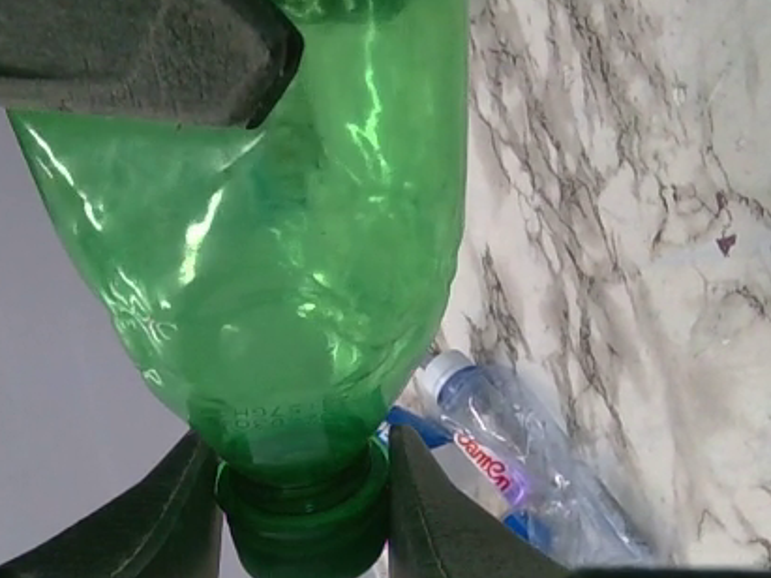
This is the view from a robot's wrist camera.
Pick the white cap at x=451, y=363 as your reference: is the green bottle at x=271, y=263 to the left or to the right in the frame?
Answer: Left.
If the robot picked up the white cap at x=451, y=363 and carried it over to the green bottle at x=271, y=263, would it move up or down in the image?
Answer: Up.
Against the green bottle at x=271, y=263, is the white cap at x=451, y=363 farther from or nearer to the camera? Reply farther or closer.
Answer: Farther.
